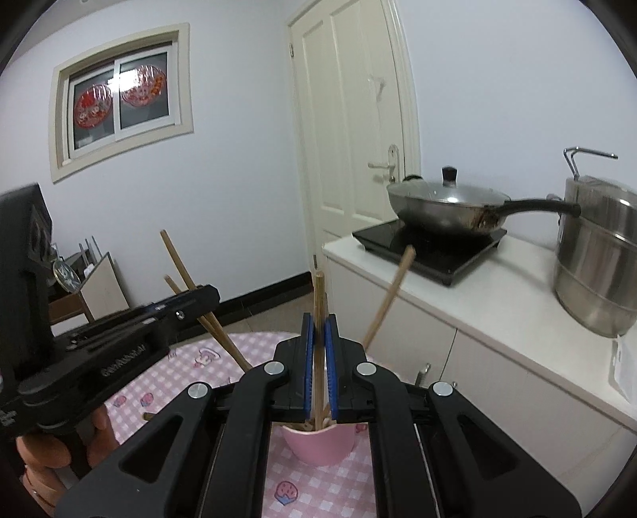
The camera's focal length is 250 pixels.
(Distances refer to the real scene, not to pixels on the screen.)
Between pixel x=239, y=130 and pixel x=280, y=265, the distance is 100.2 cm.
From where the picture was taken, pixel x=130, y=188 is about 112.3 cm away.
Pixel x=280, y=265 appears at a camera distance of 181.3 cm.
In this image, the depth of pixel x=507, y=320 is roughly 29.6 cm.
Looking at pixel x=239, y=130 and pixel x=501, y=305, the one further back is pixel x=239, y=130.
